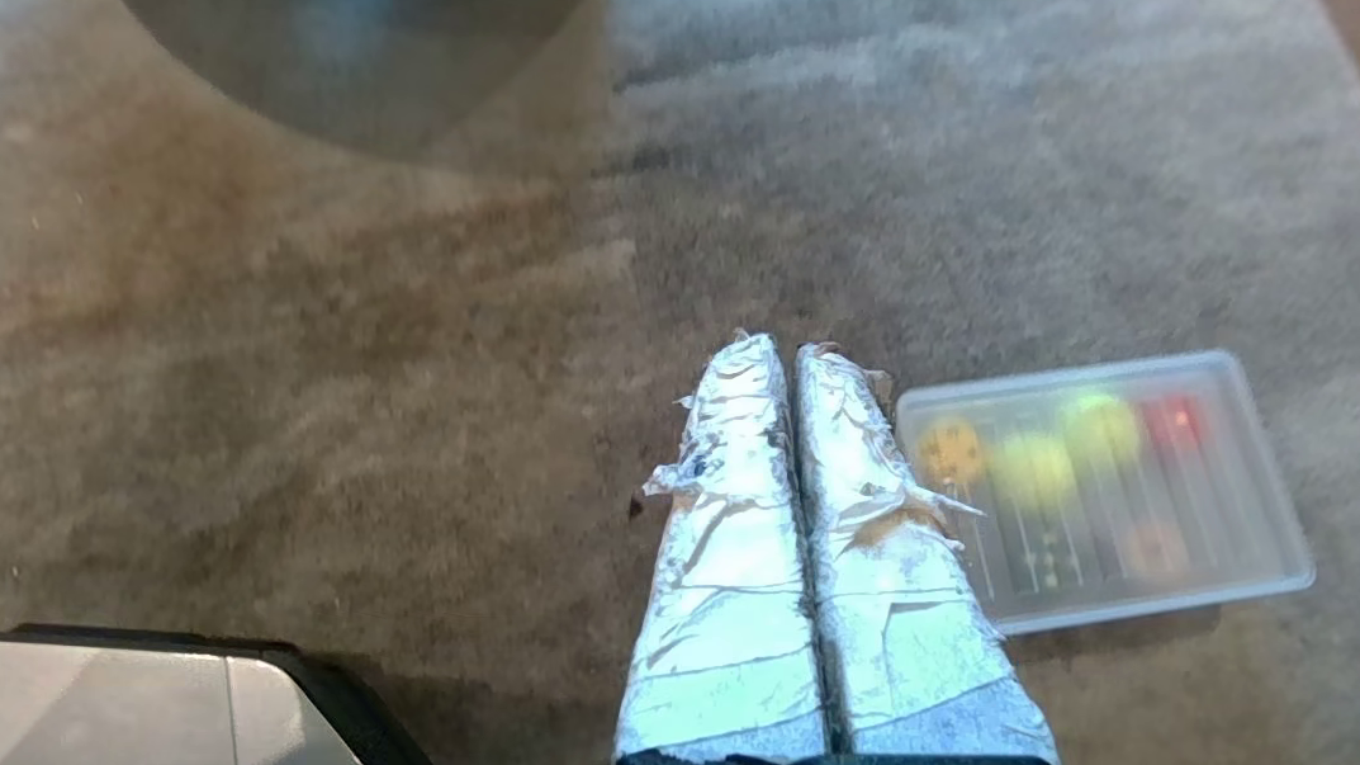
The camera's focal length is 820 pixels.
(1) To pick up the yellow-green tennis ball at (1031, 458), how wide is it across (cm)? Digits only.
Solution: 6.2
